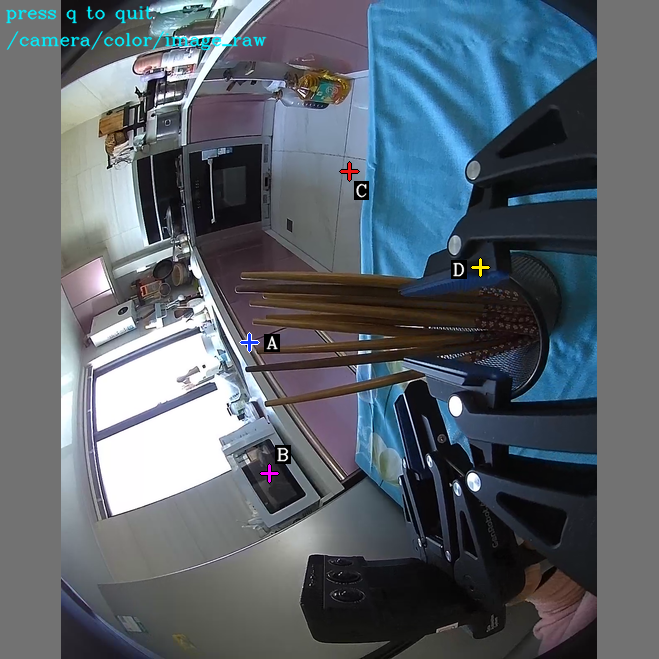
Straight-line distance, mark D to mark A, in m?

1.148 meters

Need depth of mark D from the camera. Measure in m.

0.066 meters

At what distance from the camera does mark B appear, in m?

0.840 meters

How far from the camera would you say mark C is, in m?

1.231 meters

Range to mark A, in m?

1.103 meters

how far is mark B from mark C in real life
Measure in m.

1.533 meters

